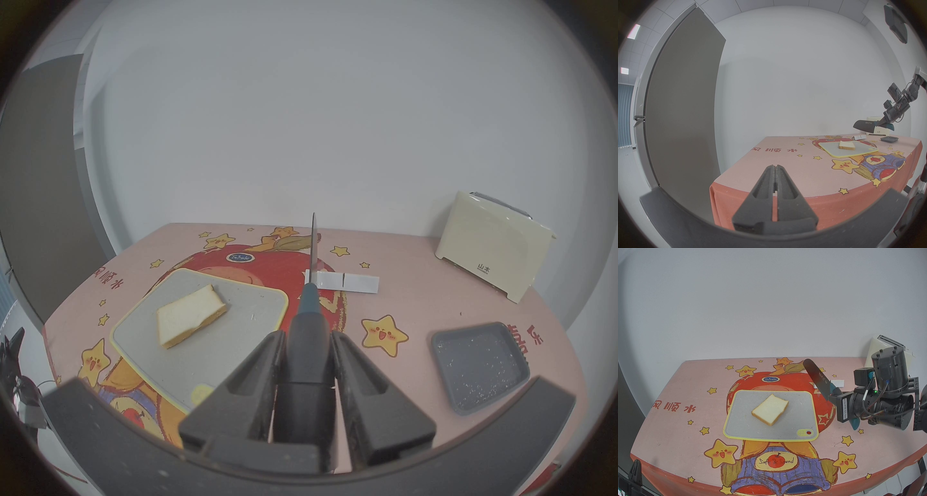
Query: Report the depth value at the spot at pixel (x=439, y=115).
A: 10 inches
B: 17 inches
C: 51 inches
D: 30 inches
Result: A: 10 inches
